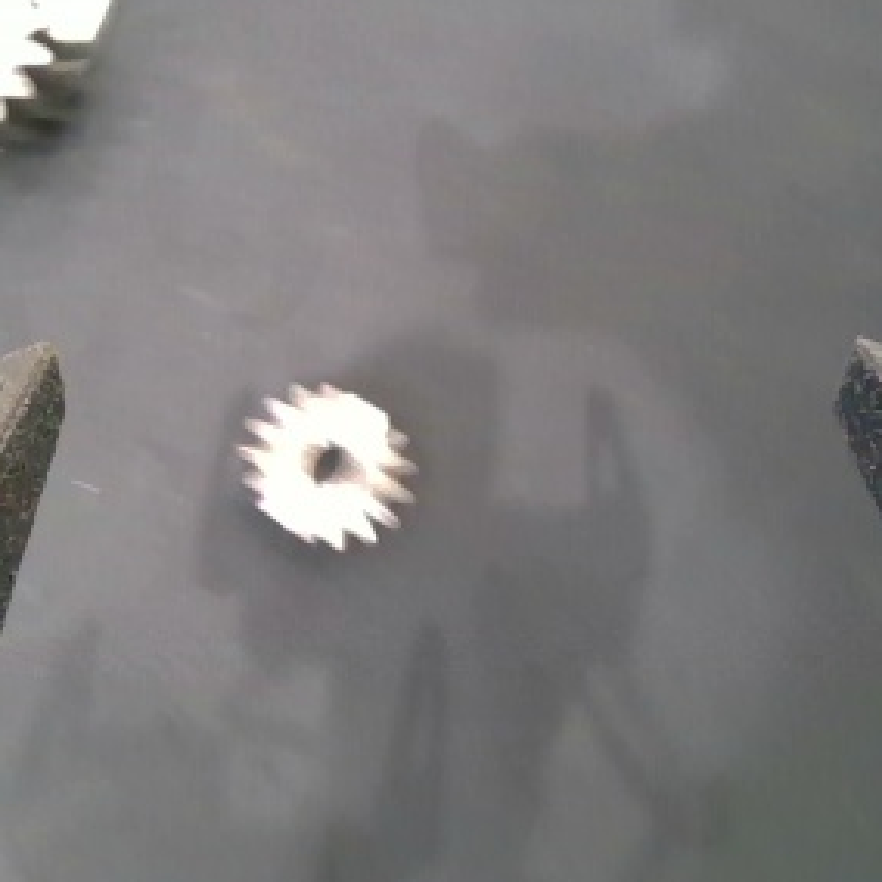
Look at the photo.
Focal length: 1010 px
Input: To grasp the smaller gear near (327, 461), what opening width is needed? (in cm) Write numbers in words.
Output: Five centimetres
